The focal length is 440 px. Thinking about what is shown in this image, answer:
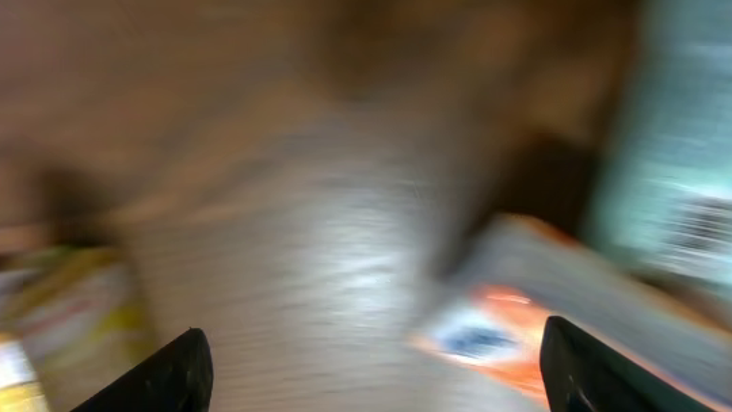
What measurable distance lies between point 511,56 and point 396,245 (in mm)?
71

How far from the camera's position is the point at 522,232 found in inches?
5.45

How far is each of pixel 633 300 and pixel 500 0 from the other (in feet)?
0.330

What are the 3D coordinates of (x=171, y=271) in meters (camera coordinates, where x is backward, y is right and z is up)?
(-0.174, -0.077, -0.026)

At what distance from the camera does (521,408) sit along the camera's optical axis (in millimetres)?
175

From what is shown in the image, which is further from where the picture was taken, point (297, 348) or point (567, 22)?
point (297, 348)

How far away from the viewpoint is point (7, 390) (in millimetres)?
150

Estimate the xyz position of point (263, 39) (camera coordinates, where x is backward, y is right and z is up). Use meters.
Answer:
(-0.132, -0.031, 0.050)

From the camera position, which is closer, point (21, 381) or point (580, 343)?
point (580, 343)

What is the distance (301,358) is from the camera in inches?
7.18

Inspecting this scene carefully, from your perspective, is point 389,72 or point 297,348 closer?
point 389,72

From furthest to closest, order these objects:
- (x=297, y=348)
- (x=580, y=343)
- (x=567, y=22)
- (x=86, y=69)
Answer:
(x=297, y=348)
(x=86, y=69)
(x=567, y=22)
(x=580, y=343)

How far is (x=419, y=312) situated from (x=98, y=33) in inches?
5.66

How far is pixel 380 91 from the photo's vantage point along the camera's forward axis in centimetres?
13.3

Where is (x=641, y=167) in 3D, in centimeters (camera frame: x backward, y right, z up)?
(-12.6, 8.0, 1.1)

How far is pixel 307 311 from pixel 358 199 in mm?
53

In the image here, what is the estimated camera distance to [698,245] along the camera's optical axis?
0.129m

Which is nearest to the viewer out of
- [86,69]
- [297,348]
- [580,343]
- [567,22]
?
[580,343]

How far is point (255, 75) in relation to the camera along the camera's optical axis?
0.447ft

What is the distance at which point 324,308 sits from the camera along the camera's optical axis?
0.170m

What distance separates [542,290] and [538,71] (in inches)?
2.64

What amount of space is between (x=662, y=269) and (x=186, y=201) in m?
0.160

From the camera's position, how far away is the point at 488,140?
133 millimetres
